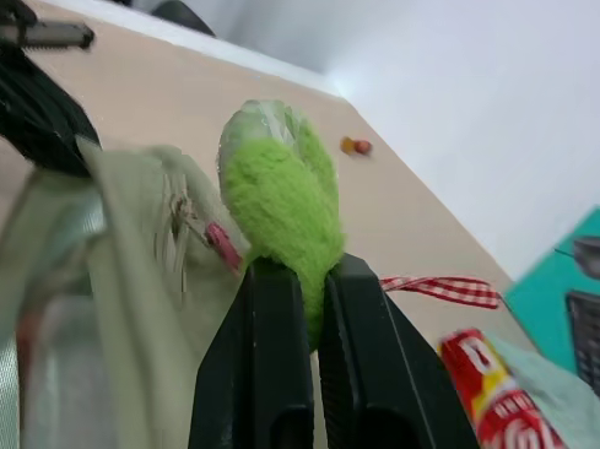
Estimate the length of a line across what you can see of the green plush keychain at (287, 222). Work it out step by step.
True span ≈ 1.8 cm
Edges: (247, 237), (337, 205)
Apparent span = √((337 - 247)² + (237 - 205)²) = 96 px
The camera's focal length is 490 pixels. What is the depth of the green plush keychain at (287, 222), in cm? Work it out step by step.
Distance = focal length · true span / apparent span = 490 · 1.8 / 96 = 9.2 cm
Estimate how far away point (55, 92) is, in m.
0.201
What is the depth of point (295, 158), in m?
0.089
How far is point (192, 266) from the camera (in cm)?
16.3
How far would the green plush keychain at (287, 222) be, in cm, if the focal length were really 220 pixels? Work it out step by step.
Distance = focal length · true span / apparent span = 220 · 1.8 / 96 = 4.1 cm
